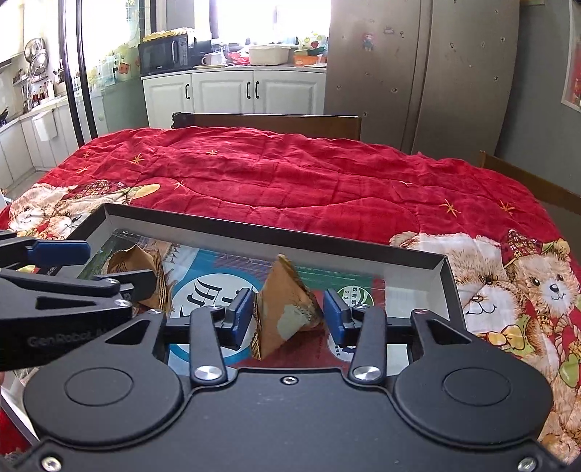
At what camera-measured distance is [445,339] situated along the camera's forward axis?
0.236 feet

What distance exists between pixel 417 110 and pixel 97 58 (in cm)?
203.2

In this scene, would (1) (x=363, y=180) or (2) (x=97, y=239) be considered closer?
(2) (x=97, y=239)

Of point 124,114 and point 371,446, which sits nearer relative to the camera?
point 371,446

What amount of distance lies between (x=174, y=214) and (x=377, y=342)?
20.0cm

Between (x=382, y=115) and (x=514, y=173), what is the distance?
77.7cm

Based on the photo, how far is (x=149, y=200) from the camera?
0.992ft

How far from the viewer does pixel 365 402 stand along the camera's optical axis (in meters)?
0.05

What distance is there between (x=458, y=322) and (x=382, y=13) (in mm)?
1219

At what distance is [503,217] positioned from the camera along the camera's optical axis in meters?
0.28

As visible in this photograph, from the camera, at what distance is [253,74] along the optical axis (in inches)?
57.07

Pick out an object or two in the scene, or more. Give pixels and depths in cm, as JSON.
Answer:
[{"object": "microwave", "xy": [165, 55], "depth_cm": 145.3}, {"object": "steel fridge", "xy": [418, 73], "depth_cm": 94.8}]

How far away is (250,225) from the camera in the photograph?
0.21m

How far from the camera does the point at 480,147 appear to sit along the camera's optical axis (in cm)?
104.6

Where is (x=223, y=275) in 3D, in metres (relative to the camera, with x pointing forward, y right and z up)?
(0.207, -0.052, -0.037)

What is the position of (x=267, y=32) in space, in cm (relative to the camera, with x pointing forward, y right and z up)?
(161.9, -16.4, 145.4)

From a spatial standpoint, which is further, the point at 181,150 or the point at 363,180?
the point at 181,150

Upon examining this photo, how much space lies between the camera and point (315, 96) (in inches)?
57.23
